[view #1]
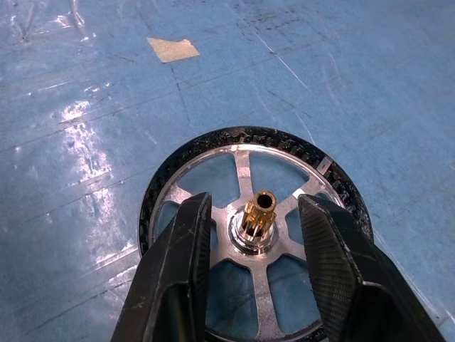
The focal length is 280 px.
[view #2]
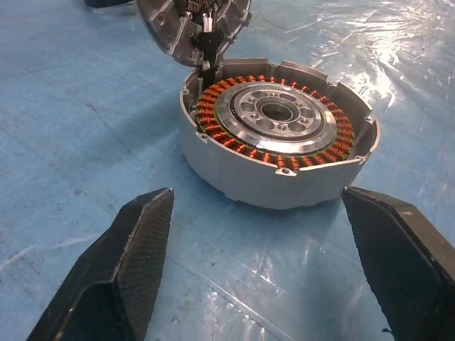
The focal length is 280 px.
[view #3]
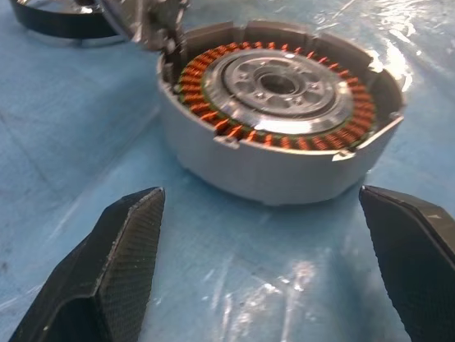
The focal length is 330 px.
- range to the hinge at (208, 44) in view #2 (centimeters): 15
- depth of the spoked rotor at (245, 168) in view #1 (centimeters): 13
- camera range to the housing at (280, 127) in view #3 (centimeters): 11
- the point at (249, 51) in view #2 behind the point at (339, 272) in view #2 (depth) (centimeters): 15
